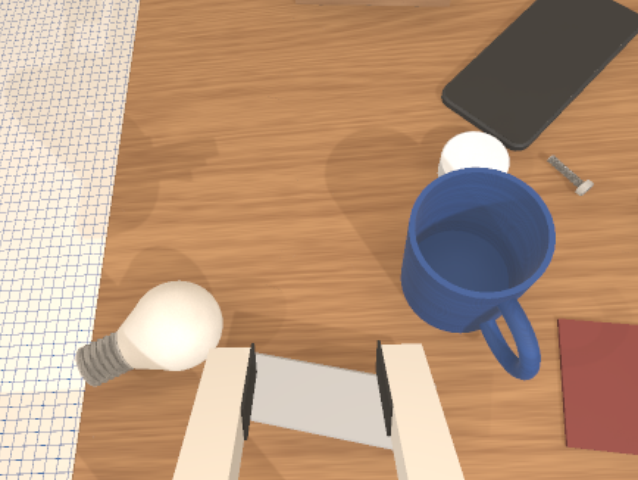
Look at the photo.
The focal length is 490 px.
does the mug at [478, 253] exceed 500 millimeters in distance from the camera
Reply YES or NO.
=> NO.
Is it the case that the cylinder at [474, 153] is closer to the camera than the tile at [631, 390]? Reply YES or NO.
=> NO.
Given the bolt at [571, 175] and the bulb at [156, 334], return the one closer to the camera.
=> The bulb.
